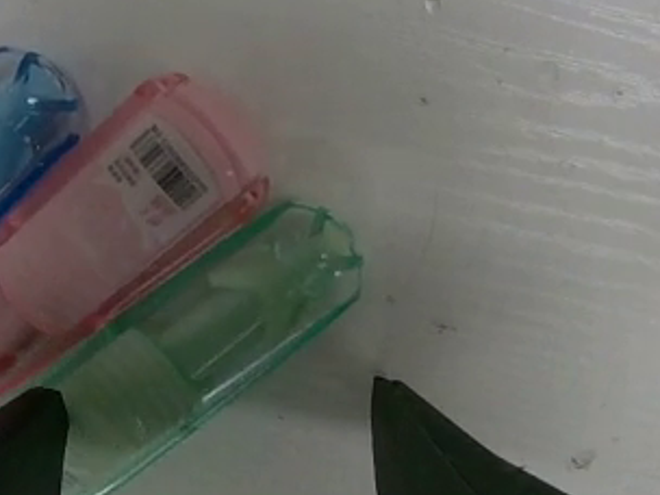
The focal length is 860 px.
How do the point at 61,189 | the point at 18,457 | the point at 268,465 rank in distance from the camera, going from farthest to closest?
the point at 268,465 > the point at 61,189 > the point at 18,457

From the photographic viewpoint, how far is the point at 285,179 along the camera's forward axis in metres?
0.143

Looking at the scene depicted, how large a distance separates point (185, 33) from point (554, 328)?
7.8 cm

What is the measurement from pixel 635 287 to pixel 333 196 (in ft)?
0.166

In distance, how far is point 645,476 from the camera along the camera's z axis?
15.4 centimetres

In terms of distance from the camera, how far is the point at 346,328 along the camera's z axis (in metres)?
0.151

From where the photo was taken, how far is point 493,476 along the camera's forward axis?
0.328ft

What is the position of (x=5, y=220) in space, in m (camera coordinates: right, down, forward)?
(-0.055, -0.005, 0.141)

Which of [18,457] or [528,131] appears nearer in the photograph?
[18,457]

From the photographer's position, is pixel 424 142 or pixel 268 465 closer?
pixel 424 142

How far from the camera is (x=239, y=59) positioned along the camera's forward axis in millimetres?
138

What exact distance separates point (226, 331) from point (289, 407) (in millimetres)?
26

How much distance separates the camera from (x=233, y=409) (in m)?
0.160

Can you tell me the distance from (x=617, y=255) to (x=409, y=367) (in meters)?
0.039

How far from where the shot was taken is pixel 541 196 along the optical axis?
0.139 m

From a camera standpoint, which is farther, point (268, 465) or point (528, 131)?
point (268, 465)

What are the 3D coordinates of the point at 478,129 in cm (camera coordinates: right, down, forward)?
(2.3, -1.8, 13.7)

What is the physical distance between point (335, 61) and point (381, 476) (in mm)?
68

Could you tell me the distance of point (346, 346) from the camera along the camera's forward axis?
152 mm

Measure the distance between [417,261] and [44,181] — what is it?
63 mm

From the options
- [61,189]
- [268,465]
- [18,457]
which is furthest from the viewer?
[268,465]

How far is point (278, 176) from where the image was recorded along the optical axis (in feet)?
0.469

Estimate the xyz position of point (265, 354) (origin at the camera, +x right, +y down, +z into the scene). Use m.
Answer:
(-0.011, 0.018, 0.144)
